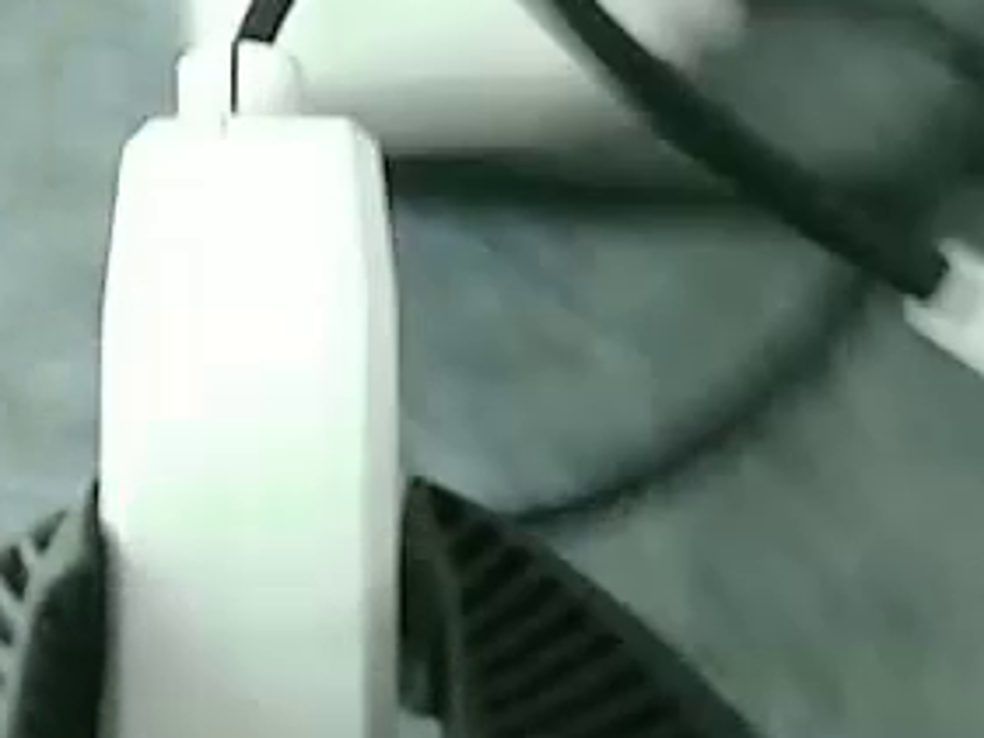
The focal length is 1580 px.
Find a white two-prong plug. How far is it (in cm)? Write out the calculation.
Position in the image: (250, 428)
Edge pixels: (99, 423), (397, 423)
Apparent size = 397 - 99 = 298 px
True size ≈ 2.3 cm
Depth = focal length × true size / apparent size = 1580 × 2.3 / 298 = 12.2 cm
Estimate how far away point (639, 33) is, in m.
0.169
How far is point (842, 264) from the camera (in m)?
0.186
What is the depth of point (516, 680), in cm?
10.3
